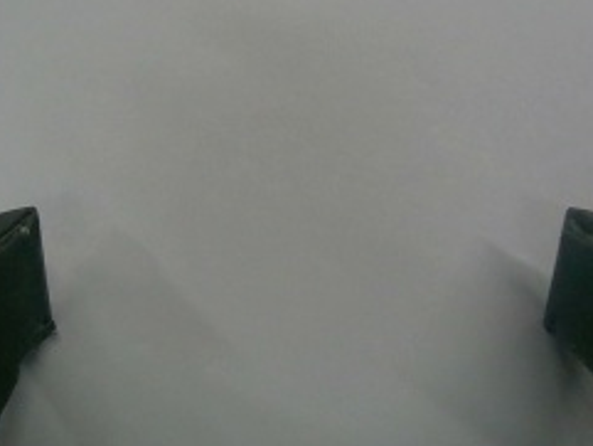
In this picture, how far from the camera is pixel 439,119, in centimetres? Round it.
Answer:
Maybe 13 centimetres.
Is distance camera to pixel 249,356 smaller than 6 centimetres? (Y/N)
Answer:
N
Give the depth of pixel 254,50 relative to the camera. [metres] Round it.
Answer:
Estimated at 0.13 metres.
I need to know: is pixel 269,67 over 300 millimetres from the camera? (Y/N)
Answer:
N
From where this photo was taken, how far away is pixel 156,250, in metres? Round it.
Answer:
Around 0.11 metres.
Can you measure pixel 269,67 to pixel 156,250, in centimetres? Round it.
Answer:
Straight line: 5 centimetres.
